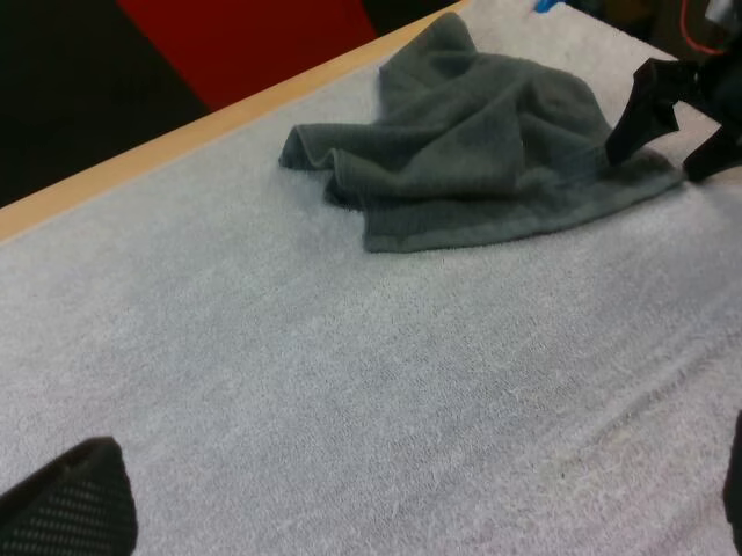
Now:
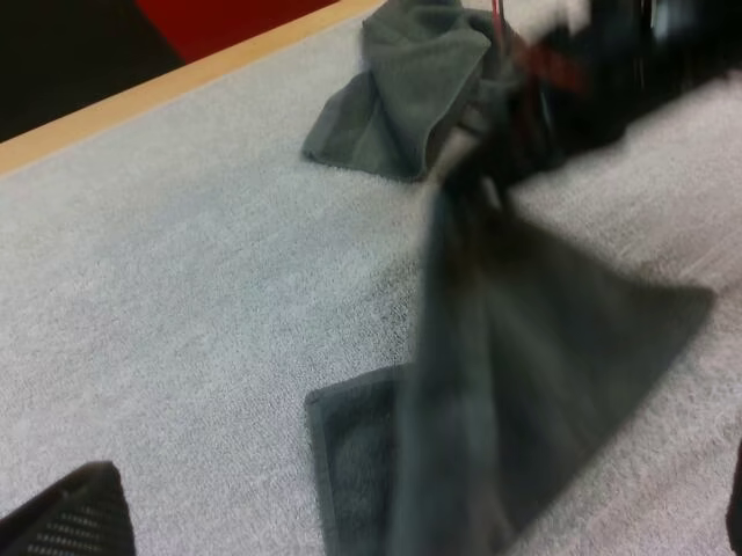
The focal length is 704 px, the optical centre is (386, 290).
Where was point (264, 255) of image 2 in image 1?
[288, 299]
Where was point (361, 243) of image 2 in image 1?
[381, 286]
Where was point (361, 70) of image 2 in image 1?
[378, 115]
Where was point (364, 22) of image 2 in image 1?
[381, 68]
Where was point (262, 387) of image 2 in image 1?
[287, 431]
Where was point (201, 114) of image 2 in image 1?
[225, 161]
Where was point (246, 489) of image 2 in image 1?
[273, 534]
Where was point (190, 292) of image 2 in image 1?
[216, 337]
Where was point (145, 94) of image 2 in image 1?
[171, 143]
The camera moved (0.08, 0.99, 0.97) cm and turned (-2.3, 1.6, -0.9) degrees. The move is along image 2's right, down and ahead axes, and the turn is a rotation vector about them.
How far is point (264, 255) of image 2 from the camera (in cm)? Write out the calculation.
In image 1: (288, 299)
Lens distortion: small
With the camera's turn undone = (288, 299) rotated by (2.3, -1.6, 0.9) degrees = (268, 269)
Parallax in y = 269 - 255 = 14 px
Pixels from centre = 269 - 290 = -21 px
Depth = (focal length · move down - pixels from centre · move ahead) / parallax = (704 · 0.99 - (-21) · 0.97) / 14 = (696.96 - (-20.37)) / 14 = 717.33 / 14 = 51.2 cm
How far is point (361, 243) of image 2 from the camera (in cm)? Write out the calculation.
In image 1: (381, 286)
Lens distortion: small
With the camera's turn undone = (381, 286) rotated by (2.3, -1.6, 0.9) degrees = (362, 257)
Parallax in y = 257 - 243 = 14 px
Pixels from centre = 257 - 290 = -33 px
Depth = (focal length · move down - pixels from centre · move ahead) / parallax = (704 · 0.99 - (-33) · 0.97) / 14 = (696.96 - (-32.01)) / 14 = 728.97 / 14 = 52.1 cm
